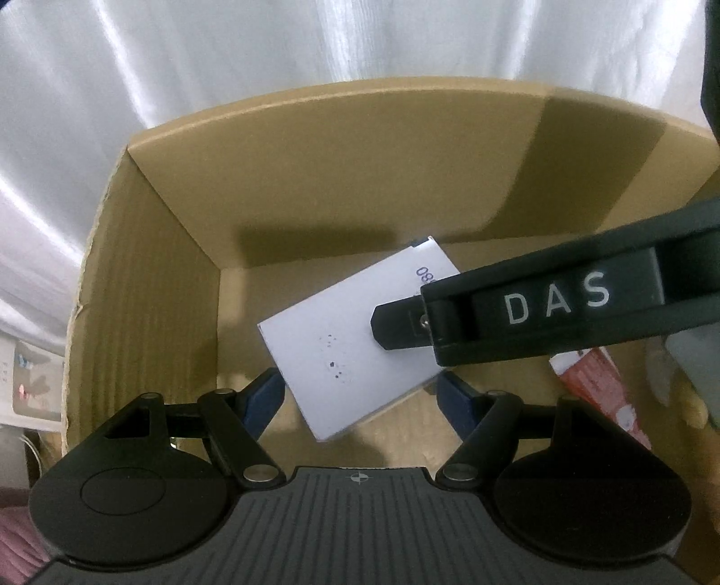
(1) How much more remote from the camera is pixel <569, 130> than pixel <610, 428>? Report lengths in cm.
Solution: 9
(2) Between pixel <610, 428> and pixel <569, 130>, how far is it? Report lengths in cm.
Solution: 17
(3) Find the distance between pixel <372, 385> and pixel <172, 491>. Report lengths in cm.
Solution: 9
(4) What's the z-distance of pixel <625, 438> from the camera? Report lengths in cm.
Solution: 6
